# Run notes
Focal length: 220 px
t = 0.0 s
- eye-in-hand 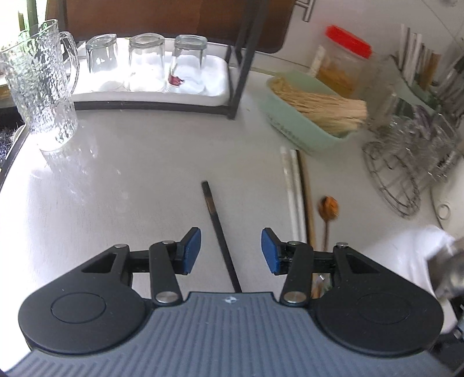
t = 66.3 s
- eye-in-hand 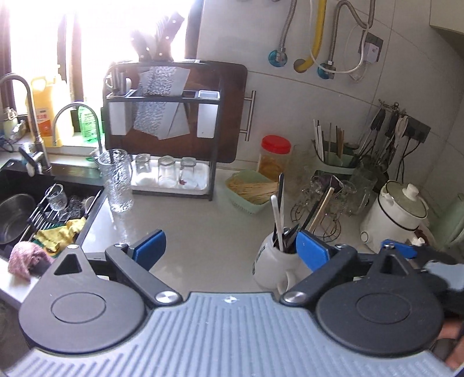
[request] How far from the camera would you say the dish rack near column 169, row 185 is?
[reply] about 63.7 centimetres
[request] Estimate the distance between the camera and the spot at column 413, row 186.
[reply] about 47.1 centimetres
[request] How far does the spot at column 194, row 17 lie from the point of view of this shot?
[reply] about 48.0 centimetres
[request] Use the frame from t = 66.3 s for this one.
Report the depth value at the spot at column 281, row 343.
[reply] about 4.0 centimetres
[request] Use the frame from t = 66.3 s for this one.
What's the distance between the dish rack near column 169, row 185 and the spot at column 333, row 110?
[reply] about 59.2 centimetres
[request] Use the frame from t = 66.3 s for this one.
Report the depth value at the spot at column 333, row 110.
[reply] about 65.8 centimetres
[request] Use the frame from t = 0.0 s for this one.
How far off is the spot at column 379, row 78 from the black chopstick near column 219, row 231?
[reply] about 41.7 centimetres
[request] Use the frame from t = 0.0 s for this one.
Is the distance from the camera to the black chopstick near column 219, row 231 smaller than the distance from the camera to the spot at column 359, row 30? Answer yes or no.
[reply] yes
